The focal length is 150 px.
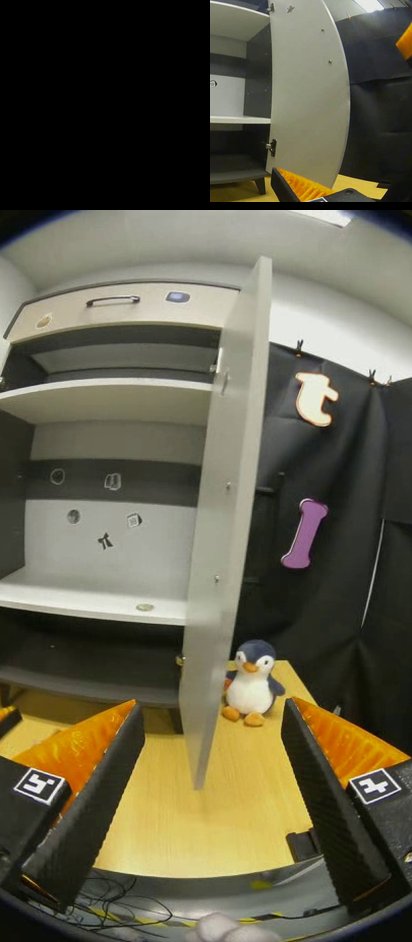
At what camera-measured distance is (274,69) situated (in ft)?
1.51

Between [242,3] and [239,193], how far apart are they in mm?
944

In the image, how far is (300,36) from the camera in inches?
14.92

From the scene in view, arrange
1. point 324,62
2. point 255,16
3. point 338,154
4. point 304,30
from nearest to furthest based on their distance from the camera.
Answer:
1. point 338,154
2. point 324,62
3. point 304,30
4. point 255,16

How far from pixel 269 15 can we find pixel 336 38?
365 mm

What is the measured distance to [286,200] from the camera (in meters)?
0.09

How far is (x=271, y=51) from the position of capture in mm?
486

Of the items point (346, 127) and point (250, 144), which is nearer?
point (346, 127)

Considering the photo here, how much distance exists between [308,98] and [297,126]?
8.2 cm

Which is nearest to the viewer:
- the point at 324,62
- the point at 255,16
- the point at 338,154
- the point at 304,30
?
the point at 338,154

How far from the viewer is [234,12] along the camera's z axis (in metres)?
0.40

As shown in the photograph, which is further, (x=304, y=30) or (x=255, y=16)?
(x=255, y=16)

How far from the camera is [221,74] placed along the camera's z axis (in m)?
0.55

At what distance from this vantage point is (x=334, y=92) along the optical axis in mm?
308

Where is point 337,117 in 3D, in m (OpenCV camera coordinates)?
(0.058, 0.035, 0.298)

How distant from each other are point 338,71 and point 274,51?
266 millimetres

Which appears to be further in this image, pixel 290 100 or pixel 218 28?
pixel 218 28

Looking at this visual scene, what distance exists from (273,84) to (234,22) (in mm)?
352

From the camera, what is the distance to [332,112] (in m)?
0.31

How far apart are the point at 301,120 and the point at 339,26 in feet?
4.29

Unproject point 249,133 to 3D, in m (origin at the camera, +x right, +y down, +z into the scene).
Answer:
(-0.241, 0.147, 0.536)

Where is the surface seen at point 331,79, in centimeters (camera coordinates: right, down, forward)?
(4.7, -5.1, 31.6)

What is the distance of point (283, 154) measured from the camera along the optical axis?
38.3cm
